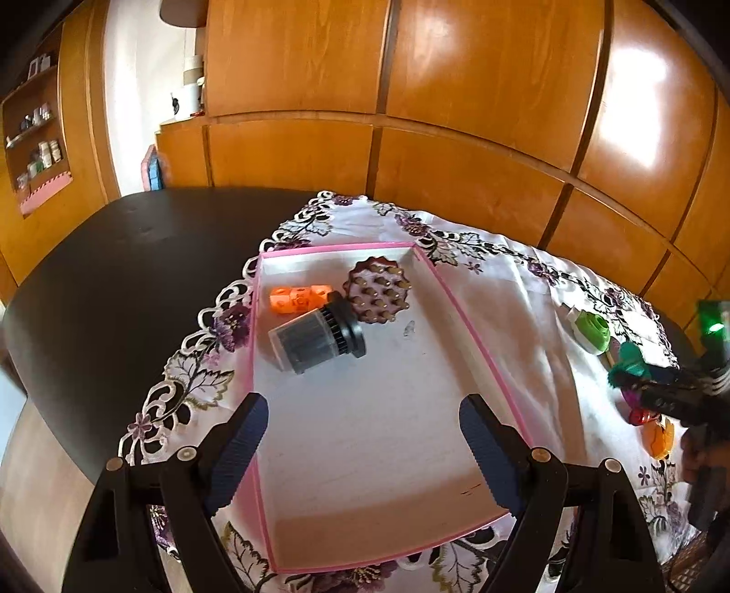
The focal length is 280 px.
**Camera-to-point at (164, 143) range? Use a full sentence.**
The point at (164, 143) appears at a camera distance of 50.3cm.

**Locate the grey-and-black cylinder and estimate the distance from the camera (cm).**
(315, 340), 20.1cm

